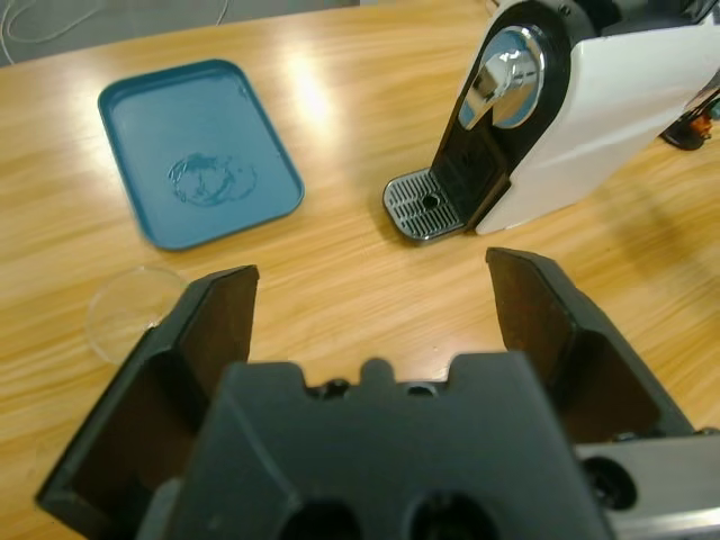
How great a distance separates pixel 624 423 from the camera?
66mm

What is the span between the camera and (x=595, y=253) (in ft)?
1.379

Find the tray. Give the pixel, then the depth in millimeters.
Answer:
(197, 152), 379 millimeters

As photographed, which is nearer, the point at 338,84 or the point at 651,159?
the point at 338,84

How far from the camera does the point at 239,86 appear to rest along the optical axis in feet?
1.372

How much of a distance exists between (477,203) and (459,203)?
0.100 feet

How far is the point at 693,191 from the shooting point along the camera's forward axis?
1.604 ft

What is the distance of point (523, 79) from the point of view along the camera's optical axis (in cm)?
23.1

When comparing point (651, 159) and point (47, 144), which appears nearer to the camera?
point (47, 144)

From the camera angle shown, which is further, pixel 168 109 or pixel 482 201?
pixel 168 109

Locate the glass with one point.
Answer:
(129, 309)

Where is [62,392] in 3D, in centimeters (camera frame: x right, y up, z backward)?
(-26.2, -8.6, -28.2)

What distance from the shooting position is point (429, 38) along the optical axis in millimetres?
511

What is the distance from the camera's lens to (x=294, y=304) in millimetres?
340

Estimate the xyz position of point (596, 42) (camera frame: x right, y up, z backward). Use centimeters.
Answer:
(14.5, 15.8, -20.7)

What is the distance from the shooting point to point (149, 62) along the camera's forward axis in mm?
411

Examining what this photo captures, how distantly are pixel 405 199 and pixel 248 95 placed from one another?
24.2 centimetres

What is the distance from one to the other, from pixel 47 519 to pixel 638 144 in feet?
2.051

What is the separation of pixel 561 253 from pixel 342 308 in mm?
282
